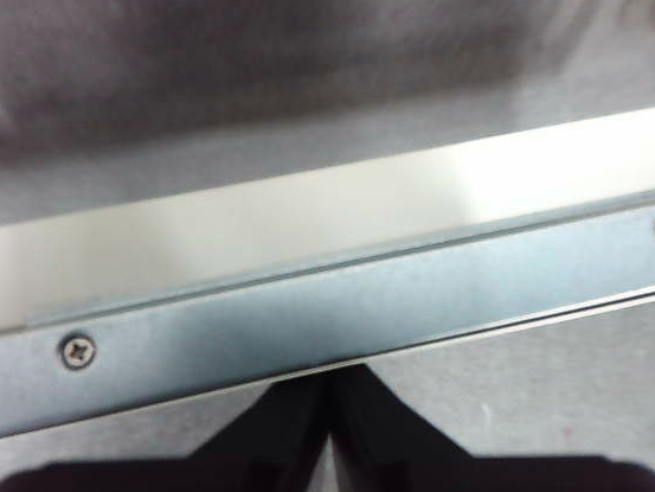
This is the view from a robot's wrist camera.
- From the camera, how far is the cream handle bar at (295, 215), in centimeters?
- approximately 13.3 centimeters
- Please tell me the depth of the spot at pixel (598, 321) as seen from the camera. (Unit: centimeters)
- approximately 21.0 centimeters
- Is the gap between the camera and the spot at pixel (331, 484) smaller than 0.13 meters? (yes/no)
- no
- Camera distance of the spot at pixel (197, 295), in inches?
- approximately 4.5 inches
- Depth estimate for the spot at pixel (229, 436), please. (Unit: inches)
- approximately 3.3 inches
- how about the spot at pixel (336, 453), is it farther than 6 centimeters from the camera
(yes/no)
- yes
